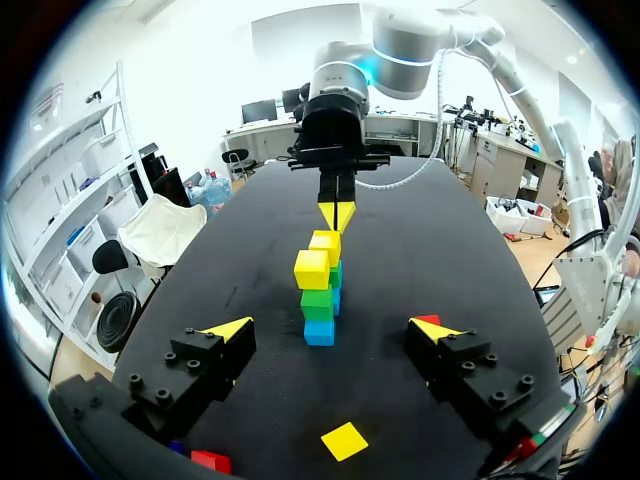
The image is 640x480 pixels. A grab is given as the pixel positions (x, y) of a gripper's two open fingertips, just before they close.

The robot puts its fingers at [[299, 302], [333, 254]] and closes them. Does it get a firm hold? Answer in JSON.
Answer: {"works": false, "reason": "finger_hits_object"}

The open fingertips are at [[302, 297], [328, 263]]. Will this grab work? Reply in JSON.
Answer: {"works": false, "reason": "too_narrow"}

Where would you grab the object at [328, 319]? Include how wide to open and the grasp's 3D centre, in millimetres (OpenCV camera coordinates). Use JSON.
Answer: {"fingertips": [[292, 277], [340, 281]], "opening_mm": 55, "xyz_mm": [-15, 39, 231]}

